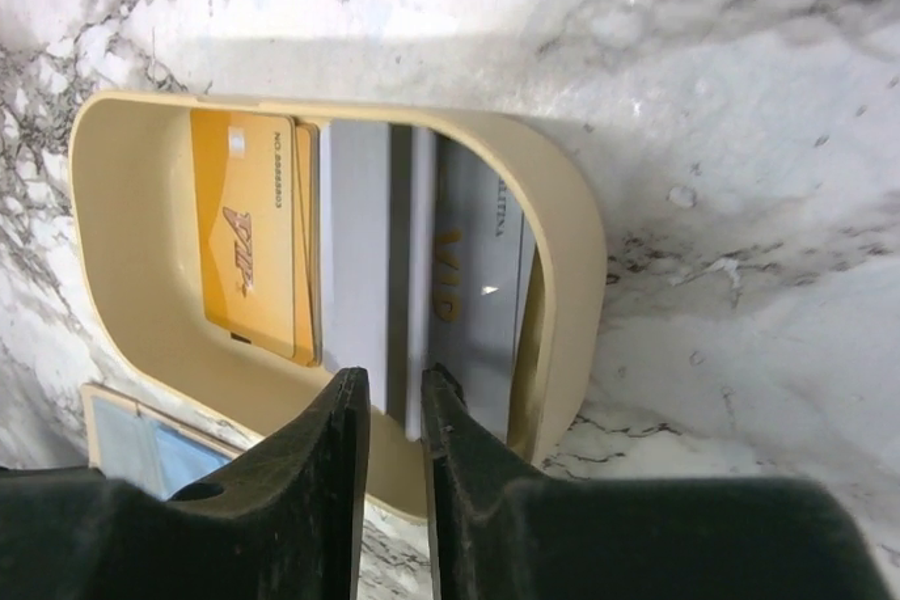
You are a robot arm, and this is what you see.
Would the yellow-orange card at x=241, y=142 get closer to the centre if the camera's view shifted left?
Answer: yes
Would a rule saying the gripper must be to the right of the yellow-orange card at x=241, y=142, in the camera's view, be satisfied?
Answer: yes
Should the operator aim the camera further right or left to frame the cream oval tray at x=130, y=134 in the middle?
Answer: left
